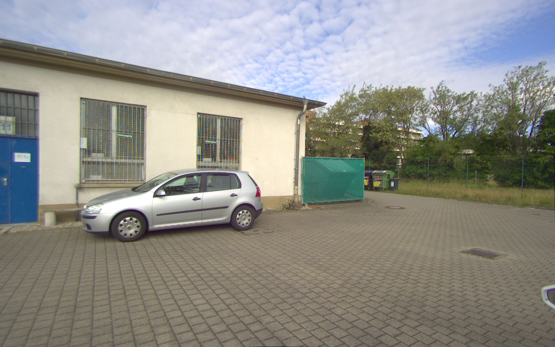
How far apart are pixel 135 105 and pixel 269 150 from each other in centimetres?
469

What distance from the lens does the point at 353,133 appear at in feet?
131

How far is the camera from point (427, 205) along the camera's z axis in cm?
1226

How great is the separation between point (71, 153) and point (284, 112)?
274 inches

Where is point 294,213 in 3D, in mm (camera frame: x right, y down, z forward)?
(494, 1252, 9711)

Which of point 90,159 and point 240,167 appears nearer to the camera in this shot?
point 90,159

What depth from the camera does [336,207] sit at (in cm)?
1127

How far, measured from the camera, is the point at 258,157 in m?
10.6

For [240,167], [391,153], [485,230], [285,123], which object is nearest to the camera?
[485,230]

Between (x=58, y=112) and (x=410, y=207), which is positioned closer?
(x=58, y=112)

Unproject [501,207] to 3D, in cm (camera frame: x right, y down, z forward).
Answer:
(932, 127, 1196)

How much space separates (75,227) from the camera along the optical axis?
7.25 meters

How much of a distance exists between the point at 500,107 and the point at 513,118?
4780 mm

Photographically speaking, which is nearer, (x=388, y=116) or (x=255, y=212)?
(x=255, y=212)

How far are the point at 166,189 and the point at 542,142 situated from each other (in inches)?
1253

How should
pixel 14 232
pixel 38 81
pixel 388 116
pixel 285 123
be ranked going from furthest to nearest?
pixel 388 116 > pixel 285 123 > pixel 38 81 > pixel 14 232

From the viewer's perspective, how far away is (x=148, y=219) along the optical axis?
237 inches

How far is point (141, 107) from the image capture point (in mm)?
8512

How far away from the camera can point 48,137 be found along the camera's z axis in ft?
23.9

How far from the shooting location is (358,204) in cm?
1220

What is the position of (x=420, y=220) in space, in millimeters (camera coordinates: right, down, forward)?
(4486, 1368, 9066)

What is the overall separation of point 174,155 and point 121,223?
11.7 feet

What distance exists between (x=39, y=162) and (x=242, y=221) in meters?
5.32
